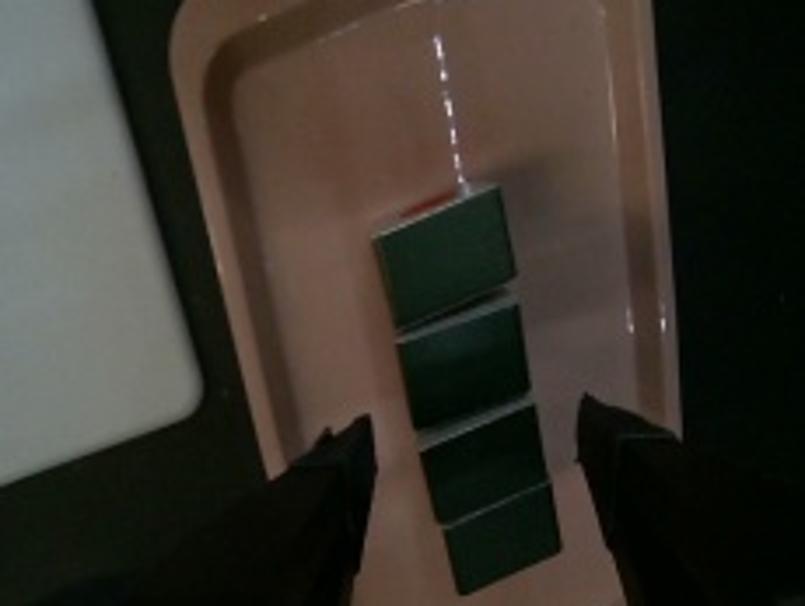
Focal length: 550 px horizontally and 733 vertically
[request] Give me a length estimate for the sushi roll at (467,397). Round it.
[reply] About 0.03 m.
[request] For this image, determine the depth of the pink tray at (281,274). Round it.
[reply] About 0.18 m.
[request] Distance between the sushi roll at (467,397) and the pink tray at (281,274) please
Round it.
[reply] About 0.07 m.
